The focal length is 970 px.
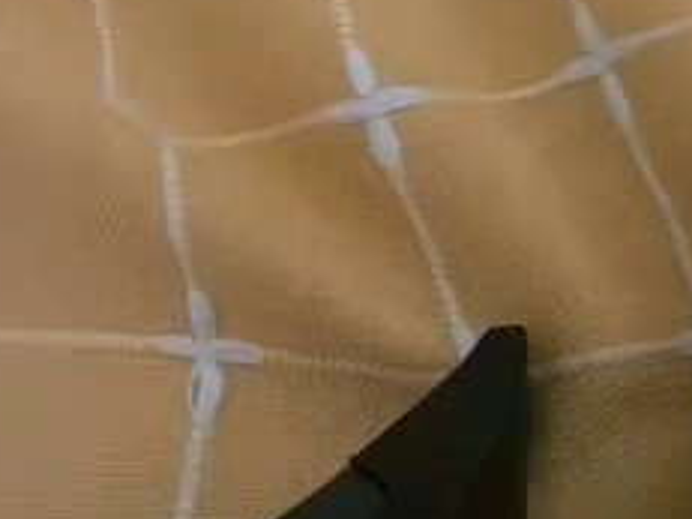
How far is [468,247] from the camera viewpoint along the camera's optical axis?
115mm

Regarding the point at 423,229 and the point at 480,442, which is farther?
the point at 423,229

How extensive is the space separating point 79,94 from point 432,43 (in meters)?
0.044

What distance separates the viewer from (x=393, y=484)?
0.070 m

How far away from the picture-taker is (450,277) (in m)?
0.116

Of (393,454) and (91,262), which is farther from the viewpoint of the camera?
(91,262)

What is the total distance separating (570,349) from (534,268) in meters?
0.010

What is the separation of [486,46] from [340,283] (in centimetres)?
3.5

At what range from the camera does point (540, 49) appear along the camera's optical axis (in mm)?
119

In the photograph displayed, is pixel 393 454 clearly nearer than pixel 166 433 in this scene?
Yes

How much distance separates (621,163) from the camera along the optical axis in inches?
4.50

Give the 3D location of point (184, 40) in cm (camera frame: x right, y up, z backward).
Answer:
(-2.0, 2.8, -12.8)

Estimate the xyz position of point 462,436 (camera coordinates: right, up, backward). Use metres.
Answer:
(0.010, -0.014, -0.078)

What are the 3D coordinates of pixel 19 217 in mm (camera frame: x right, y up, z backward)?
(-38, 5, -127)

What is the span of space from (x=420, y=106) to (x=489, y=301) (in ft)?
0.084

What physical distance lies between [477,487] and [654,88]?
0.062 metres

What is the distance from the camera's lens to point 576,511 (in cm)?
10.7

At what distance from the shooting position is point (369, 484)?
0.233ft

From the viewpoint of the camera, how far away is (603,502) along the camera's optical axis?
106 mm

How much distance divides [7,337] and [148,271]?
18 mm

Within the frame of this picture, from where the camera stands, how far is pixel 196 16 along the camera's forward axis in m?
0.128
